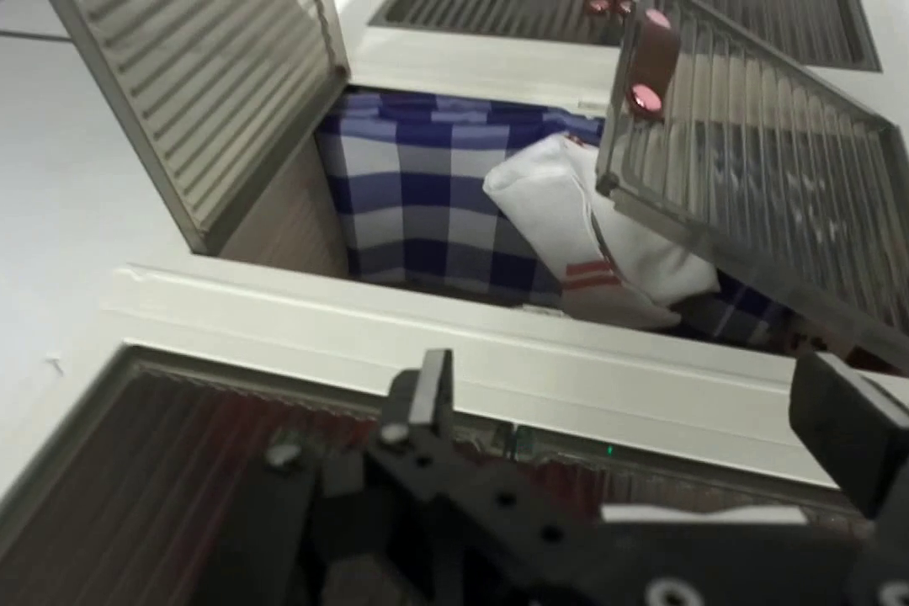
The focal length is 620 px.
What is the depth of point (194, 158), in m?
0.33
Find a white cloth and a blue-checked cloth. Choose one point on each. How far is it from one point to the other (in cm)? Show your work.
White cloth: at (628, 272), depth ≈ 45.4 cm
Blue-checked cloth: at (415, 146), depth ≈ 48.4 cm
Gap in the image plane ≈ 18.9 cm
Depth gap = 48.4 − 45.4 = 3.0 cm
Distance = √(gap in the image plane² + depth gap²) = √(18.9² + 3.0²) = 19.1 cm
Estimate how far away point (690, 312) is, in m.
0.47
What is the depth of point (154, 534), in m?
0.27
